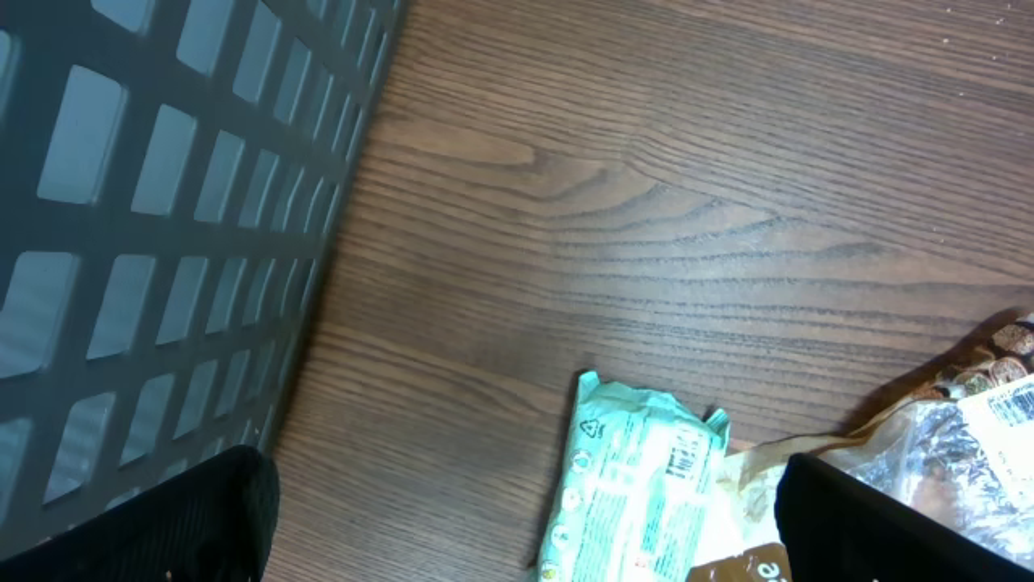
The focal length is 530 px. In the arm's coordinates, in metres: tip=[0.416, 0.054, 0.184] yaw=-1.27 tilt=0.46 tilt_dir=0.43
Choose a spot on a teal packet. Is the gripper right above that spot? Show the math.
Teal packet: pixel (643, 453)
Spot straight below the gripper: (539, 355)
Offset right in the picture ≈ 0.052 m
Offset up in the picture ≈ -0.045 m
Picture right, in the arm's axes = (cos(yaw), sin(yaw)) = (cos(-1.27), sin(-1.27)) = (0.296, -0.955)
Picture up, in the arm's axes = (-sin(yaw), cos(yaw)) = (0.955, 0.296)
Move = offset right × picture right + offset up × picture up = 0.052 × (0.296, -0.955) + (-0.045) × (0.955, 0.296) = (-0.028, -0.063) m
Goal = tip + move = (0.416, 0.054) + (-0.028, -0.063) = (0.388, -0.009) m
Distance to move = √((-0.028)² + (-0.063)²) = 0.069 m
Lined up (within 0.02 m)? 0.069 ≥ 0.02, so no
